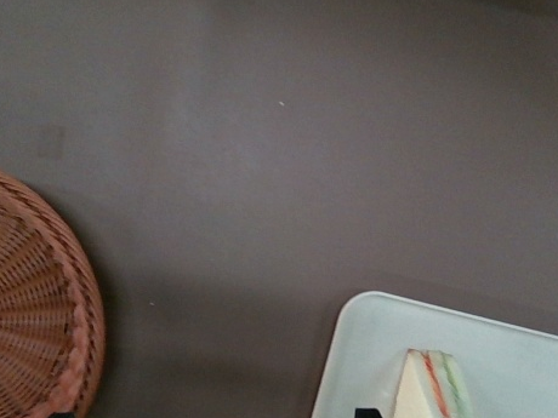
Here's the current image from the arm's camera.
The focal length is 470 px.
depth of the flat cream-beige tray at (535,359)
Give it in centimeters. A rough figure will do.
46 centimeters
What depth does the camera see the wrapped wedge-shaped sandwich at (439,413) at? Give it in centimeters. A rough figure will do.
40 centimeters
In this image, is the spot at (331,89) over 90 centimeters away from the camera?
no
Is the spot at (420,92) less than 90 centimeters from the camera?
yes
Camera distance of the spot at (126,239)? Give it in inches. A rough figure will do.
17 inches
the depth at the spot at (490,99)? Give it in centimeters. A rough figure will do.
46 centimeters
